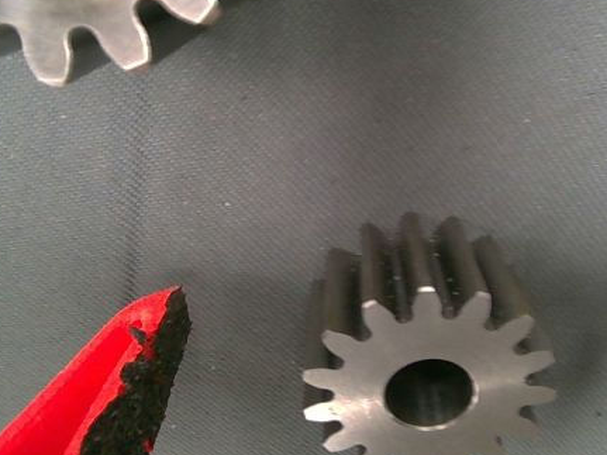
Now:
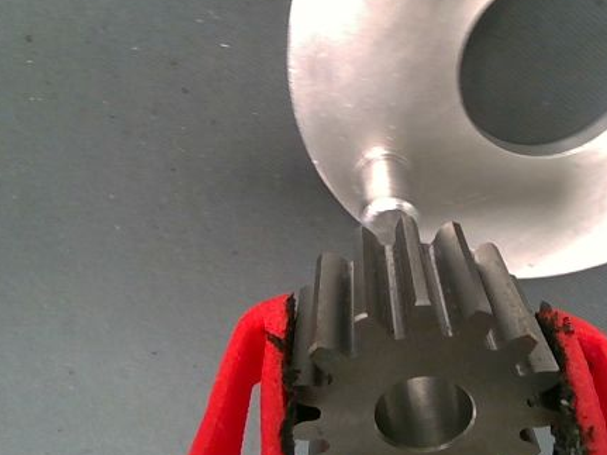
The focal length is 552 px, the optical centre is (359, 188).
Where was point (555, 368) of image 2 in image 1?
on the gripper
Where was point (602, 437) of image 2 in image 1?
on the gripper
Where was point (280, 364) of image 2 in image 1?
on the gripper
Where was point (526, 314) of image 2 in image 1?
on the gripper
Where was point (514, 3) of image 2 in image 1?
out of view
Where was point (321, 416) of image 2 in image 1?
on the gripper
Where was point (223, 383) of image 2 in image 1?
on the gripper
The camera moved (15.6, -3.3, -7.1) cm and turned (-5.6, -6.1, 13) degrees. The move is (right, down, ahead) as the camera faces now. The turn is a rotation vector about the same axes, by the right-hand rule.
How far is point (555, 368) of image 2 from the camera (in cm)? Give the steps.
Same point in image 1: it moves with the camera, so can't triangulate
Depth by eye: about 7.9 cm
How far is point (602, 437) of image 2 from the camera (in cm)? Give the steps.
Same point in image 1: it moves with the camera, so can't triangulate
Depth by eye: about 7.1 cm
